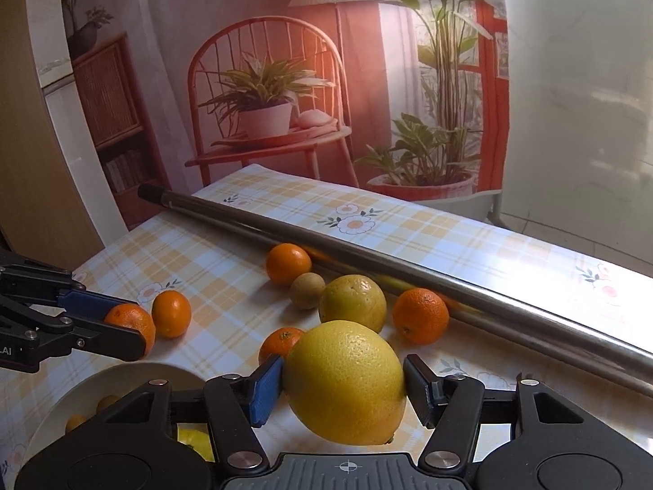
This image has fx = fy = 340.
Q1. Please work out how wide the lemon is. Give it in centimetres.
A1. 5.0

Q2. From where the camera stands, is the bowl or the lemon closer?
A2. lemon

